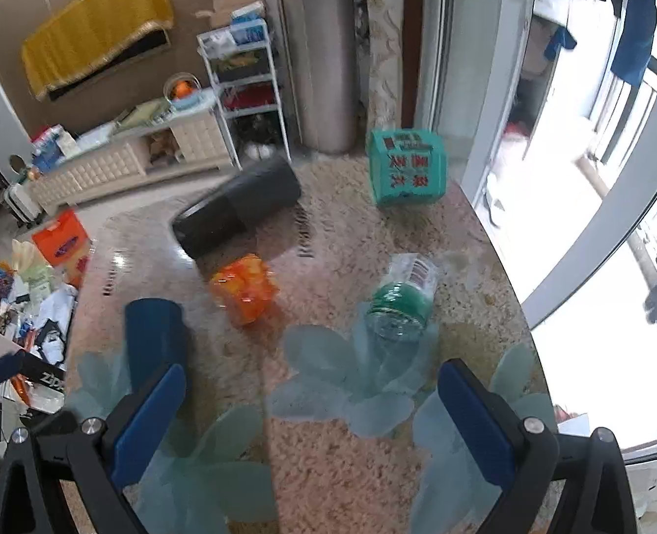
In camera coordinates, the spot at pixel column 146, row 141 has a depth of 157 cm.
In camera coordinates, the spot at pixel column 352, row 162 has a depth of 47 cm.
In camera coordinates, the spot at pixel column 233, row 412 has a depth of 27 cm.
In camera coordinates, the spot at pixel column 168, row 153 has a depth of 167 cm.
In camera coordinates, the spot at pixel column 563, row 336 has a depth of 66 cm.
